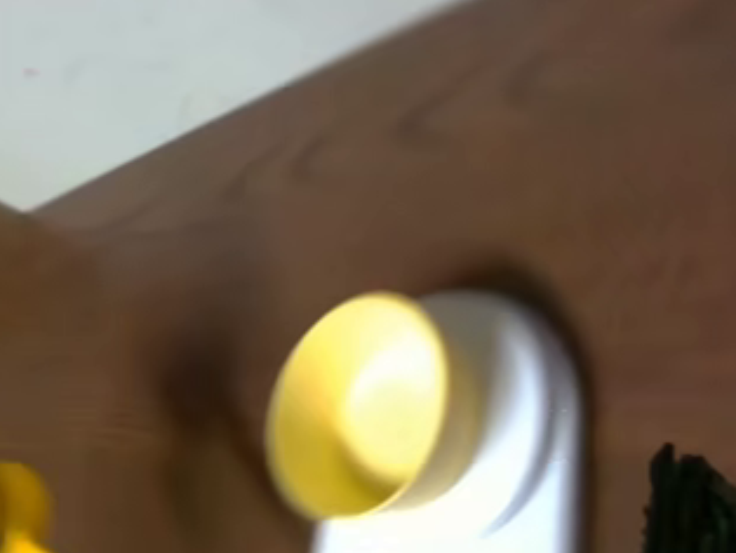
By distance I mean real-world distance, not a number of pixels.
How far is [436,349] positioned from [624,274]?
11.9 centimetres

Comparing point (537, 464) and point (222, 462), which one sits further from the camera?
point (222, 462)

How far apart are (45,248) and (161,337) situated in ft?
1.220

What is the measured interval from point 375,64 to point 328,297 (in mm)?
206

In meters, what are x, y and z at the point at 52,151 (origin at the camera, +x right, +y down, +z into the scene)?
(-0.390, -0.156, 0.899)

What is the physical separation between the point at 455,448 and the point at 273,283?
28.3 centimetres

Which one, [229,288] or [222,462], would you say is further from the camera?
[229,288]

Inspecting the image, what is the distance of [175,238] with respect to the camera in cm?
75.5

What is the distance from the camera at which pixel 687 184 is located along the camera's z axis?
0.425m

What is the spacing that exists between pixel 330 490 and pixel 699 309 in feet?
0.670

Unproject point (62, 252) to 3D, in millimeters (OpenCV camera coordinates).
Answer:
(-392, -31, 934)

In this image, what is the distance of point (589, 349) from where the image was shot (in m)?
0.424

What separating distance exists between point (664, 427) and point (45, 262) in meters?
0.806

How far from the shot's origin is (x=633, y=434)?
0.393m

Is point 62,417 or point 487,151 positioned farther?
point 62,417

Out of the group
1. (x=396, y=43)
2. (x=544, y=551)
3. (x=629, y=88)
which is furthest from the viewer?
(x=396, y=43)

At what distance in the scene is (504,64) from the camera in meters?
0.543

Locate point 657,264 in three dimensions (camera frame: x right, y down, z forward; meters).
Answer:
(0.145, -0.006, 0.418)

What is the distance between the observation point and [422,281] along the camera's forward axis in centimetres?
51.8

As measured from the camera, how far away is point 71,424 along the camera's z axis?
0.758 metres

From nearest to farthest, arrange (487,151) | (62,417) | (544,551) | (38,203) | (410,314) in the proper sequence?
(544,551) < (410,314) < (487,151) < (62,417) < (38,203)

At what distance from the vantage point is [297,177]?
65.3cm

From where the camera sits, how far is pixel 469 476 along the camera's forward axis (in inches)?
15.62
